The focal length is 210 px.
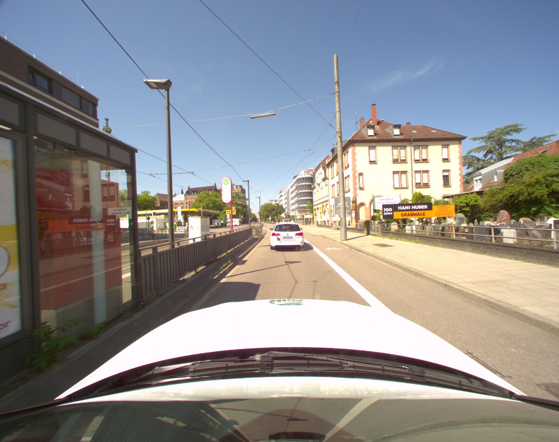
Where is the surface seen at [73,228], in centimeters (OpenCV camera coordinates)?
(-249, 11, 247)

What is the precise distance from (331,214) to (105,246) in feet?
126

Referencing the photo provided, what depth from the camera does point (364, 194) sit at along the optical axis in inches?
1095

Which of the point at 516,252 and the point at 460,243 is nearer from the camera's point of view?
the point at 516,252

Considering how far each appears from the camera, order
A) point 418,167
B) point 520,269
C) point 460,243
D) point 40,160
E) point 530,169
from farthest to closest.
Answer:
point 418,167, point 530,169, point 460,243, point 520,269, point 40,160

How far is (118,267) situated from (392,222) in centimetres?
1696

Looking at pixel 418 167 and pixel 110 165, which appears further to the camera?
pixel 418 167

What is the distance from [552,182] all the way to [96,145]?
2185 cm

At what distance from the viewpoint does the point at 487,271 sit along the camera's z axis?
5083 mm

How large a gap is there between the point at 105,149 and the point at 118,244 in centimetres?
135

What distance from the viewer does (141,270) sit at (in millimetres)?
3485

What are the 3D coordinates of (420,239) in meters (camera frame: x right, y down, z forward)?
(6.61, 0.95, 10.06)

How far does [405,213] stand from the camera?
14895mm

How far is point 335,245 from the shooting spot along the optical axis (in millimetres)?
11571

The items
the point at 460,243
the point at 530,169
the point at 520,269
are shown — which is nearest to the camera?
the point at 520,269

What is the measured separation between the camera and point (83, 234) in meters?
2.60

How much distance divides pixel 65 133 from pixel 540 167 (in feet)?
73.7

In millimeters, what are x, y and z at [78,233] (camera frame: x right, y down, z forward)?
(-2493, 167, 2547)

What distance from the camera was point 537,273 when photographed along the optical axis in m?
4.60

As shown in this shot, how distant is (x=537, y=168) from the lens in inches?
547

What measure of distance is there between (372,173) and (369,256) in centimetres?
2129

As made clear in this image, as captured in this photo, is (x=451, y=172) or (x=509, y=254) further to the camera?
(x=451, y=172)

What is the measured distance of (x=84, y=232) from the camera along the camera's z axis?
8.55ft
